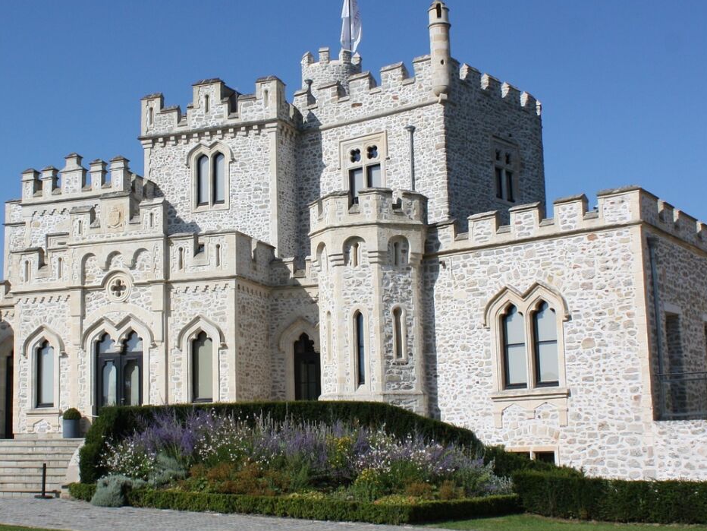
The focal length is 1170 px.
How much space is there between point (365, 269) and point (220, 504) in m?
9.28

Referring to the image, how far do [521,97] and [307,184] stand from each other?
26.0 ft

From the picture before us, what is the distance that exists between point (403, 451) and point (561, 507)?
4.00 m

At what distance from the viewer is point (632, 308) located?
27103 millimetres

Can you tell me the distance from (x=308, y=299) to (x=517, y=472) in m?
11.2

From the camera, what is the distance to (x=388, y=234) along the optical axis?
99.4 feet

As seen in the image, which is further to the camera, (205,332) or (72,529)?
(205,332)

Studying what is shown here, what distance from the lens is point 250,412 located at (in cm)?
2801

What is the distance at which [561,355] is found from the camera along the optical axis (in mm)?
28282

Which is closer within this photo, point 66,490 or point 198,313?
point 66,490

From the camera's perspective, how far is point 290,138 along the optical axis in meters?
38.2

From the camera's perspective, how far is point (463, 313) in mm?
30176

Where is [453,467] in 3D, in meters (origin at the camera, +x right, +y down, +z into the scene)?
(2.07, 4.22, 24.89)

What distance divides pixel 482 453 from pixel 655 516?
6002mm

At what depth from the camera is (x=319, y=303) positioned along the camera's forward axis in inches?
1235

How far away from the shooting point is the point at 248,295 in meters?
32.7

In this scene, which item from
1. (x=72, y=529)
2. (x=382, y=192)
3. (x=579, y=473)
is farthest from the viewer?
(x=382, y=192)

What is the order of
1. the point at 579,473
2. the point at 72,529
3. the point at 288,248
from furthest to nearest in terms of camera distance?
the point at 288,248 → the point at 579,473 → the point at 72,529

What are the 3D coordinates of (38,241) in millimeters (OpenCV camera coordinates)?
(-10830, -825, 39631)

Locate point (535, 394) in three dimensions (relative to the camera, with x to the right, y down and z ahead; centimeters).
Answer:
(434, 307, 2845)

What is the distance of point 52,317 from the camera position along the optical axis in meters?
34.3

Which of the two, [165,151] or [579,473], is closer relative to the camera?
[579,473]

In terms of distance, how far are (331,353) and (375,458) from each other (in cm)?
625
